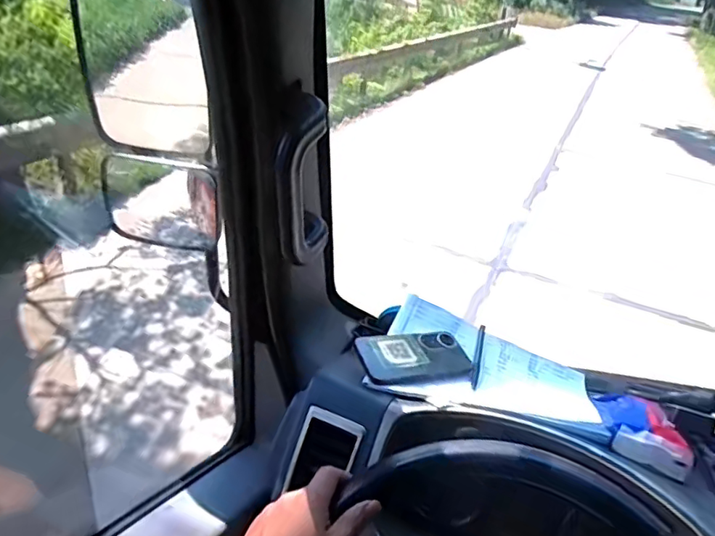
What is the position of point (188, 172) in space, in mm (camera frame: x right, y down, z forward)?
(-320, -180, 1062)

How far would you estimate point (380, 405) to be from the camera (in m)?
0.670

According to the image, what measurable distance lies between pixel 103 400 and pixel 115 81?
64.08 inches

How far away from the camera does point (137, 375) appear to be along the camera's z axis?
2696mm

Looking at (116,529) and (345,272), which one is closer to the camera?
(116,529)

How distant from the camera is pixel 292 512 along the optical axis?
479 mm

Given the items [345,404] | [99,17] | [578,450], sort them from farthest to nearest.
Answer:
1. [99,17]
2. [345,404]
3. [578,450]

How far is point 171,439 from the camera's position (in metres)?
2.398

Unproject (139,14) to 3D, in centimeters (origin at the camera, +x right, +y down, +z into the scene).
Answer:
(-54.2, -63.1, 139.4)

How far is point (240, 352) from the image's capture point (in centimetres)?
77.6

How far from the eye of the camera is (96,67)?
1.349m

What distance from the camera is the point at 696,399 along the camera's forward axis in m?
0.729

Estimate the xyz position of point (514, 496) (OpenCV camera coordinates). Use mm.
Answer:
(188, 274, 657)

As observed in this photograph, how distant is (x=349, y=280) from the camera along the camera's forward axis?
265.2cm

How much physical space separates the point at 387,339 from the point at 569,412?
263 mm

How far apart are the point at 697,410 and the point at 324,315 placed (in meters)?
0.521

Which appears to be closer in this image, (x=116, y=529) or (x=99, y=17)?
(x=116, y=529)

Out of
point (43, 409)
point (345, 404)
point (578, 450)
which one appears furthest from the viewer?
point (43, 409)

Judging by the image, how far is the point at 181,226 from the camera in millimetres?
1124

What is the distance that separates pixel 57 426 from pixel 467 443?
2312 mm

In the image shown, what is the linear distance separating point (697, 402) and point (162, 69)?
4.821 ft

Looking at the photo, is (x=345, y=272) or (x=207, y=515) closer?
(x=207, y=515)

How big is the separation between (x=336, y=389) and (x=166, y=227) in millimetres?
606
